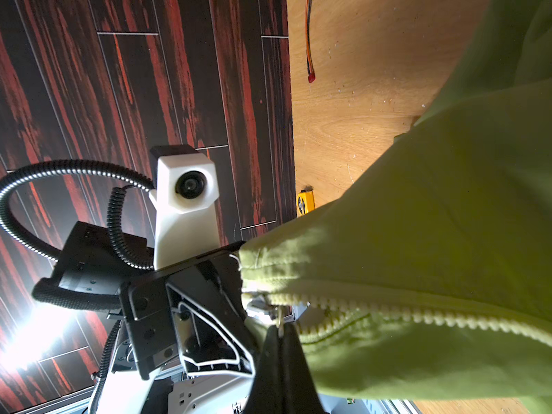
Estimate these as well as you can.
In this image, the spot at (6, 399) is behind the spot at (388, 118) by roughly 335 mm.
The distance from the camera to the spot at (369, 106) is 307 mm.
In camera coordinates, the spot at (191, 399) has a depth of 382 mm.
A straight line from the spot at (232, 265) to the spot at (6, 399) would be 909 mm long.
Out of the spot at (232, 265) and the spot at (398, 127), the one further from the camera is the spot at (398, 127).
A string stretched from the spot at (191, 399) to the spot at (388, 118) would measure 494 mm.
The distance from the camera to the spot at (124, 78) comes out to 494 mm.
